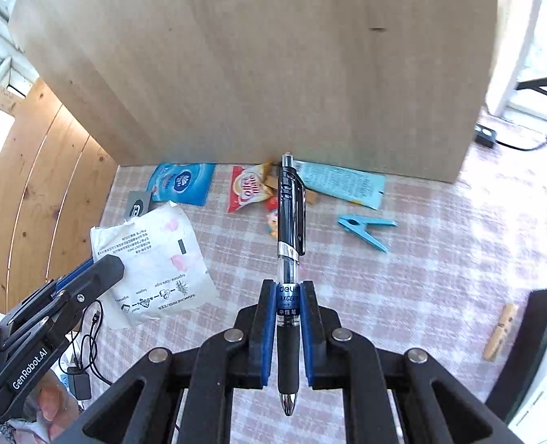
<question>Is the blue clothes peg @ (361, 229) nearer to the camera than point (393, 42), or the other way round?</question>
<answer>Point (393, 42).</answer>
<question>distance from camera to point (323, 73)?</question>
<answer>Approximately 6.3 in.</answer>
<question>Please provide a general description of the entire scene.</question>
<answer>A black and silver pen is held upright between the jaws of a dark gripper above a checked cloth. Several small items, including packets and a blue clothes peg, lie on the cloth in front of a large brown panel. Part of a second black gripper arm, holding a printed white packet, is visible at the left.</answer>
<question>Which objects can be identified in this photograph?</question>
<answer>The photograph shows a pen, a blue clothes peg, a pale blue flat packet or tube, a red and white wrapper, a blue packet, a printed white packet, a cork-coloured stick-like object, black cables and robotic gripper parts.</answer>
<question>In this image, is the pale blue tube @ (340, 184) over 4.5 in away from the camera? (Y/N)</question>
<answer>Y.</answer>
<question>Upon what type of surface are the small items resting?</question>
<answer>The small items are resting on a surface covered with a pale checked cloth.</answer>
